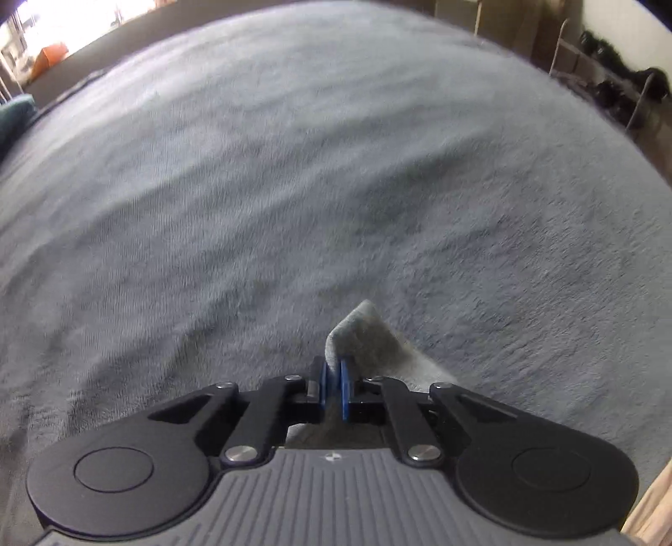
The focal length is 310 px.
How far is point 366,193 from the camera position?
223 millimetres

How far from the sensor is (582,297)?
0.17m

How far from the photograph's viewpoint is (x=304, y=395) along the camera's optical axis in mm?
96

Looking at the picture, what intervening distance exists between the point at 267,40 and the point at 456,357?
0.62 meters

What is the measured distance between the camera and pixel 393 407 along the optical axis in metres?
0.08

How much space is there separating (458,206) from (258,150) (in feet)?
0.58

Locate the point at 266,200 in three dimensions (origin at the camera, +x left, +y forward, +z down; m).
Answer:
(0.051, 0.226, -0.066)

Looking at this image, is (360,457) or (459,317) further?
(459,317)

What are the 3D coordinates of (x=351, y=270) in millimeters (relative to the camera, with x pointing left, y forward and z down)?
(-11, 194, -12)

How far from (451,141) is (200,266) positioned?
23.6cm

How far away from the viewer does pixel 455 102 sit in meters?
0.29

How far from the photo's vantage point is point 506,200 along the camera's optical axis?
0.21 metres

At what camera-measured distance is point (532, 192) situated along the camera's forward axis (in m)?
0.22

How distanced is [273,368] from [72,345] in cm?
16.9

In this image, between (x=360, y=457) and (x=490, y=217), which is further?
(x=490, y=217)

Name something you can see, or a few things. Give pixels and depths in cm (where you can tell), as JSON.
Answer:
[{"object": "blanket", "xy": [293, 188], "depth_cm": 23.0}, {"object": "rack", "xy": [609, 84]}]

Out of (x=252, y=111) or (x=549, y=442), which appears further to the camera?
(x=252, y=111)

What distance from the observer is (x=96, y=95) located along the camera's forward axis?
474 millimetres
